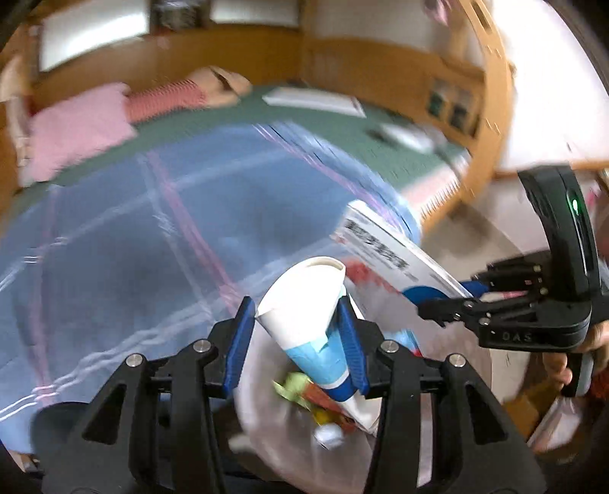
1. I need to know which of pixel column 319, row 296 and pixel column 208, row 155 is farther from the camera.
Pixel column 208, row 155
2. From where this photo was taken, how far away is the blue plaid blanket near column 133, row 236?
0.340 m
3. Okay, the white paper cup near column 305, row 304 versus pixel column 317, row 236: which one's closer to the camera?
The white paper cup near column 305, row 304
